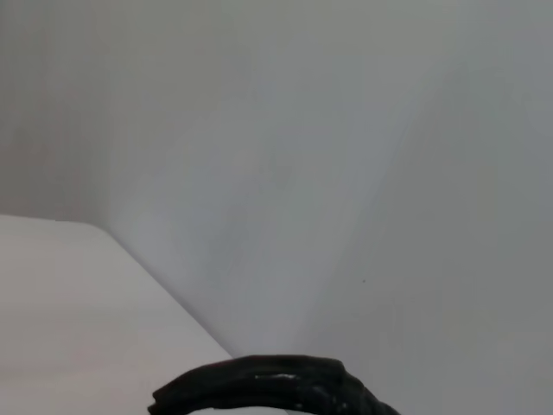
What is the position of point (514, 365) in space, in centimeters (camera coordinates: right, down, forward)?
(18.0, 12.1, 40.9)

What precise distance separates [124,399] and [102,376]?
0.111 ft

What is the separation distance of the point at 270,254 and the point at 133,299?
18.2 cm

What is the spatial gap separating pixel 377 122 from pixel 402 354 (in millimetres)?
217

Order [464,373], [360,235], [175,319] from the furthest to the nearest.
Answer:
[175,319] → [360,235] → [464,373]

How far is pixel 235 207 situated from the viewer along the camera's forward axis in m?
0.629

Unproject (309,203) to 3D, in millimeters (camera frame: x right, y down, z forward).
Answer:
(29, -6, 554)

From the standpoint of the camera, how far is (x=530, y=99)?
1.362 ft

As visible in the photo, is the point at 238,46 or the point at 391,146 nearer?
the point at 391,146

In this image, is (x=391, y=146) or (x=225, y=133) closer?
(x=391, y=146)

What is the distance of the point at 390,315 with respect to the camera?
1.585ft

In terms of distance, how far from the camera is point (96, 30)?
0.866 metres

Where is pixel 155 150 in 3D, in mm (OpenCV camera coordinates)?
(-178, -83, 739)

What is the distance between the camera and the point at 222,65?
658mm

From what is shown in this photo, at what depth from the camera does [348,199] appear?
0.522 meters

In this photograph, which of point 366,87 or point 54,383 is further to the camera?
point 366,87

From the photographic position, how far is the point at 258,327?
0.589m

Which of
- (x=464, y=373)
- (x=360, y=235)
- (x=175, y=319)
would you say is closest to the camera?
(x=464, y=373)

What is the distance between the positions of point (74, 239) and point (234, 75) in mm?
323

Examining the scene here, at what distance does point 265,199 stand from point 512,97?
279 mm

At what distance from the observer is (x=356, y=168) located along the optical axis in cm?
51.8

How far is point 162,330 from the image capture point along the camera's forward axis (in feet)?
1.942

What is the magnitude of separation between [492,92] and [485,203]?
0.302ft
